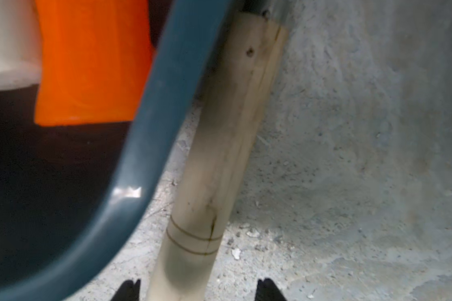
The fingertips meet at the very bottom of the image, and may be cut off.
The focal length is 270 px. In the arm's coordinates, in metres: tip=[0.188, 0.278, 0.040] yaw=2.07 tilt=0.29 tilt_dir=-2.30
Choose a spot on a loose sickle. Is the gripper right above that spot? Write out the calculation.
Loose sickle: pixel (217, 159)
Going straight down, the gripper lands at: (196, 271)
Gap right in the image ≈ 0.007 m
Gap up in the image ≈ 0.043 m
Image right, in the arm's axes = (cos(yaw), sin(yaw)) = (cos(2.07), sin(2.07)) = (-0.479, 0.878)
Image up, in the arm's axes = (-sin(yaw), cos(yaw)) = (-0.878, -0.479)
Move = gap right * image right + gap up * image up = 0.007 * (-0.479, 0.878) + 0.043 * (-0.878, -0.479) = (-0.041, -0.014) m
New position = tip + move = (0.188, 0.278) + (-0.041, -0.014) = (0.147, 0.264) m
Distance to move = sqrt((-0.041)^2 + (-0.014)^2) = 0.043 m
Lined up (within 0.02 m)? 0.043 >= 0.02, so no
